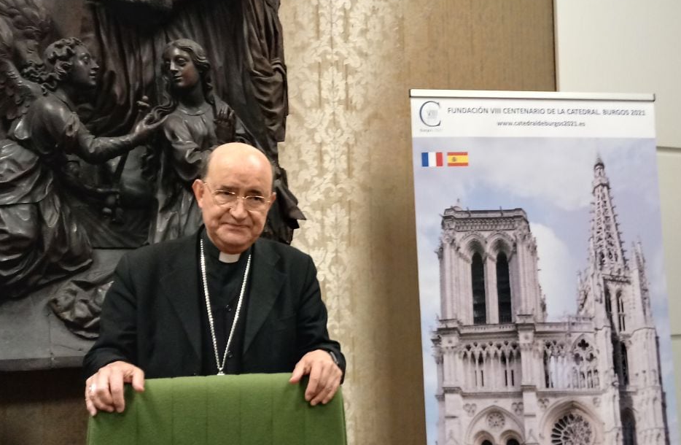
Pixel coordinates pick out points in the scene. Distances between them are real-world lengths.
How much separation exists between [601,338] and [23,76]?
2.33 m

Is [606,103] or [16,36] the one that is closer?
[16,36]

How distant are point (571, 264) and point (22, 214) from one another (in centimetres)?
205

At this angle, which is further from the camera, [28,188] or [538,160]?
[538,160]

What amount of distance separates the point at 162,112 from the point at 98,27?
376 mm

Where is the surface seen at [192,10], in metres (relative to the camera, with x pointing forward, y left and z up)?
(2.64, 0.55, 0.78)

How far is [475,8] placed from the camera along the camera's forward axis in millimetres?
3348

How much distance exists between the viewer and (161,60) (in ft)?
8.46

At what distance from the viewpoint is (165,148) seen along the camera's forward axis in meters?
2.53

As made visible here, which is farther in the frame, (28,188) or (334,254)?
(334,254)

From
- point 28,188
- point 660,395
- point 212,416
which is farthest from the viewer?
point 660,395

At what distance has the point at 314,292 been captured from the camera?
5.82 feet

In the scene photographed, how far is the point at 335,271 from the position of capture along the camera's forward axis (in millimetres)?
3082

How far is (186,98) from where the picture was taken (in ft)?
8.37

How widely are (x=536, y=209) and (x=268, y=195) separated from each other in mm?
1528

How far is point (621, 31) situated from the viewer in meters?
3.60

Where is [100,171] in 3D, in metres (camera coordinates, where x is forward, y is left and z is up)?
(2.54, 0.86, 0.18)

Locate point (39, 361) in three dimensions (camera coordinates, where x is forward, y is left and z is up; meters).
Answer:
(2.35, 1.00, -0.46)

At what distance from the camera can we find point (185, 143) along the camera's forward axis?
8.18ft

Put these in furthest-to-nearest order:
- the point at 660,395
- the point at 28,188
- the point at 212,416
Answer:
the point at 660,395
the point at 28,188
the point at 212,416

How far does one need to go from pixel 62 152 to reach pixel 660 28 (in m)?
2.96

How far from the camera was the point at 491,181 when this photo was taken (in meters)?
2.85

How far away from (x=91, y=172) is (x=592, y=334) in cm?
199
